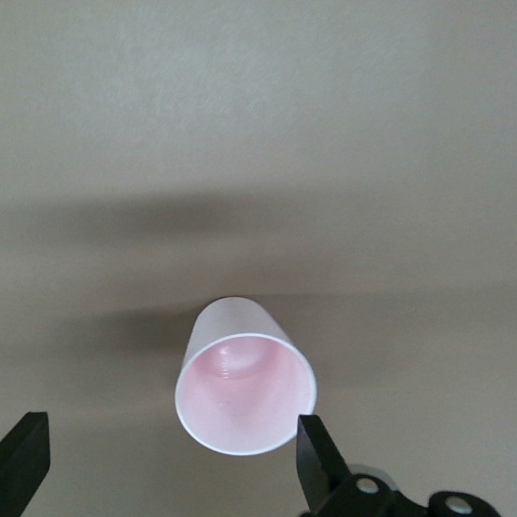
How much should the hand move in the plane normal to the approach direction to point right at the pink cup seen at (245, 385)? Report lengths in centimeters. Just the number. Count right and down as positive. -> (4.1, 3.4)
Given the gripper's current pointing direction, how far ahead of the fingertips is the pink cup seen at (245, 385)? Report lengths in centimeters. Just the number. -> 12.8
